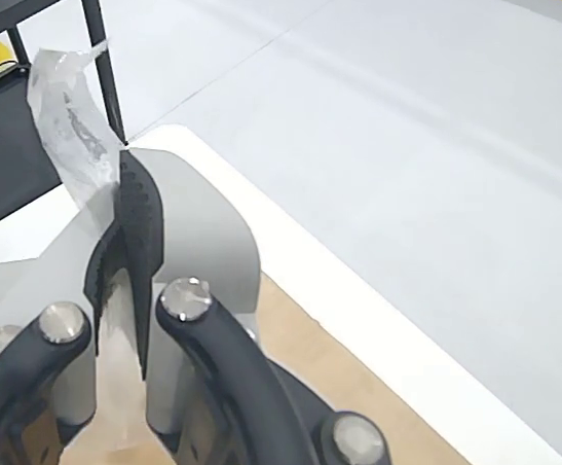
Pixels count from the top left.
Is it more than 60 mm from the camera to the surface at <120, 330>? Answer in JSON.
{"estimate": true}
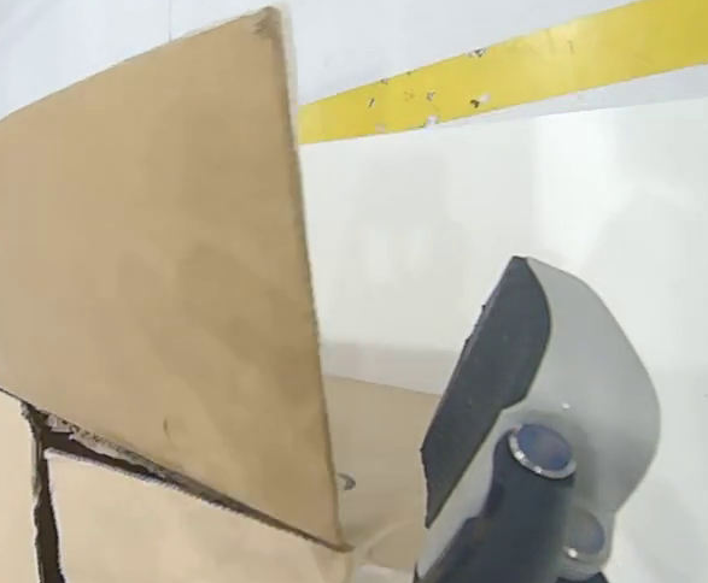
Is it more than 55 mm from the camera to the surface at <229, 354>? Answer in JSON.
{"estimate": true}
